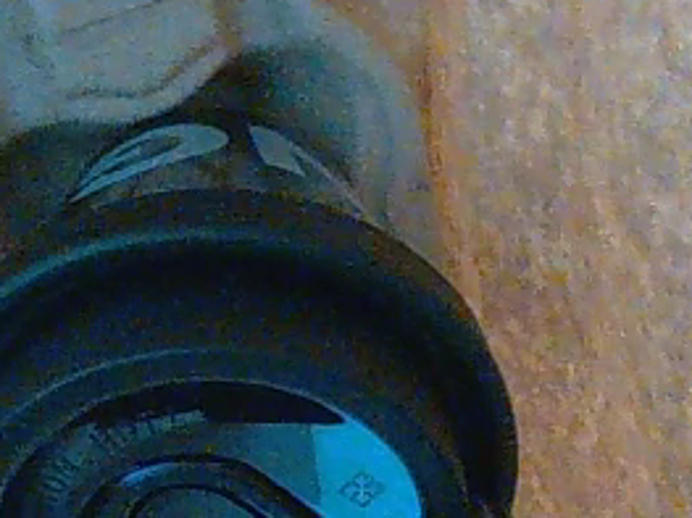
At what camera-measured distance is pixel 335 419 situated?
0.122 meters

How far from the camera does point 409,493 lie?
12.5 cm

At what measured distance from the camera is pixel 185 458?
0.402ft

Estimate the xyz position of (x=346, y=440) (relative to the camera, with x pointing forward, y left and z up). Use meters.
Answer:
(0.124, 0.000, -0.022)

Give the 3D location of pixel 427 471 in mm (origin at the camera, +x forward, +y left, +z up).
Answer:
(124, -10, -26)

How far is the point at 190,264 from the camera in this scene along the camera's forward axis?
130 mm

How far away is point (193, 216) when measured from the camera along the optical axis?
0.130 meters

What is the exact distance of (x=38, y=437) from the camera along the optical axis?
113 millimetres

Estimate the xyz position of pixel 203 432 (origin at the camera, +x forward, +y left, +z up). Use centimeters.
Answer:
(12.1, 1.7, -2.1)

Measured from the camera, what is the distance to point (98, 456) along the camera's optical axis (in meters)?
0.118

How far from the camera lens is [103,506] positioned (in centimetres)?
12.1

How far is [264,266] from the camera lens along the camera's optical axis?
13.1 centimetres
